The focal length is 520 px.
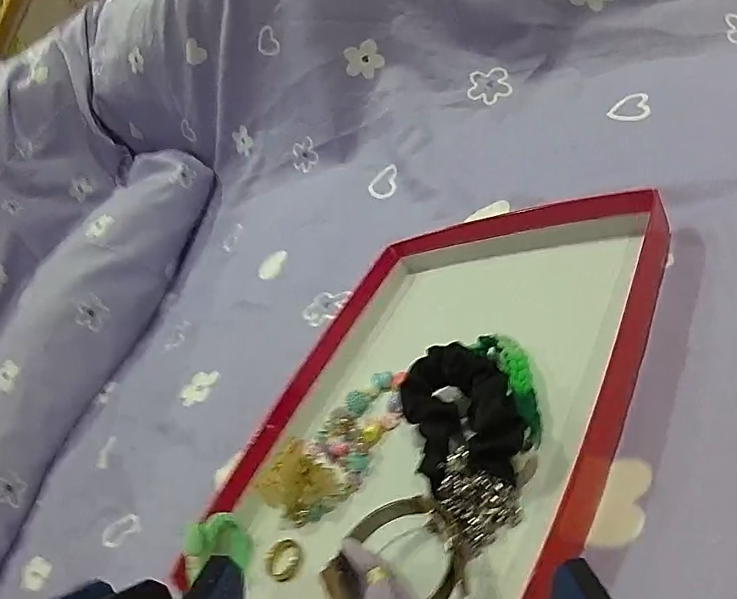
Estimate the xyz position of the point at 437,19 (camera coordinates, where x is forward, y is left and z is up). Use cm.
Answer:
(45.9, -6.2, 28.1)

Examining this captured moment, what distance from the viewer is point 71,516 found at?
0.429m

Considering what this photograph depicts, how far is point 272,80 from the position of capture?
0.593m

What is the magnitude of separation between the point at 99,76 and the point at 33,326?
455mm

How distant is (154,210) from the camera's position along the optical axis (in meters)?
0.705

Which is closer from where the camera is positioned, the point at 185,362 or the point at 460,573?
the point at 460,573

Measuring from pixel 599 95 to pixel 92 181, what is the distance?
2.729 ft

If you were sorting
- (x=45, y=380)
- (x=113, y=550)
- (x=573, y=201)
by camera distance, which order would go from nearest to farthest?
(x=573, y=201) < (x=113, y=550) < (x=45, y=380)

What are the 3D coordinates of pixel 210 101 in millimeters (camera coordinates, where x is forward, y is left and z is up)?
(680, 219, 289)

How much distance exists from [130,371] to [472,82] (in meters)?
0.506

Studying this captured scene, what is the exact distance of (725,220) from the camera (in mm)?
234

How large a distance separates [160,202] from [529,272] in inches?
22.82

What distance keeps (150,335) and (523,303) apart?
51.5 centimetres

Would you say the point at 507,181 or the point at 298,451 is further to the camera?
the point at 507,181

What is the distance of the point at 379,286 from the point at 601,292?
176 mm

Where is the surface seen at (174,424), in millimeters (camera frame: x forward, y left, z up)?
(436, 175, -105)

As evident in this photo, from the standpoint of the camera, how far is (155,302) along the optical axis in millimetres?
687

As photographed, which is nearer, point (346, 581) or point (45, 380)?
point (346, 581)

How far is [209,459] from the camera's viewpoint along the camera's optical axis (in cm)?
35.9

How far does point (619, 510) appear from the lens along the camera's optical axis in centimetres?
16.0

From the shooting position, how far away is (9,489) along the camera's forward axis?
491 millimetres

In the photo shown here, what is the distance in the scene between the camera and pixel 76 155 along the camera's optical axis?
0.834 meters

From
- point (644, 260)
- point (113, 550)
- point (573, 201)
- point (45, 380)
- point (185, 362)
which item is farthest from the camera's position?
point (45, 380)
